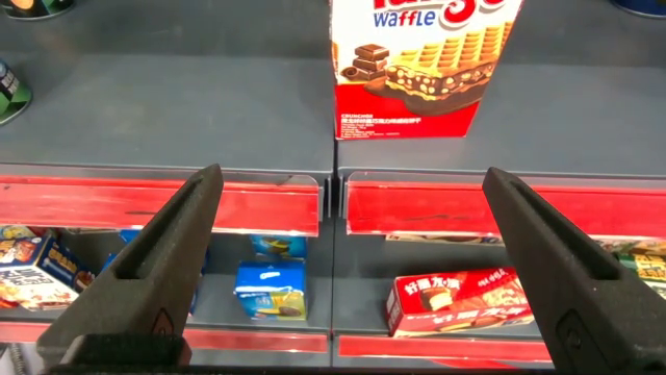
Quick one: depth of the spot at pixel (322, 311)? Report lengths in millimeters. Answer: 577 mm.
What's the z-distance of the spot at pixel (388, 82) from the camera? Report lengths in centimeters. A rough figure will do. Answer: 21 cm.
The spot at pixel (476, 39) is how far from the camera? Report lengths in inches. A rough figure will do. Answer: 7 in.
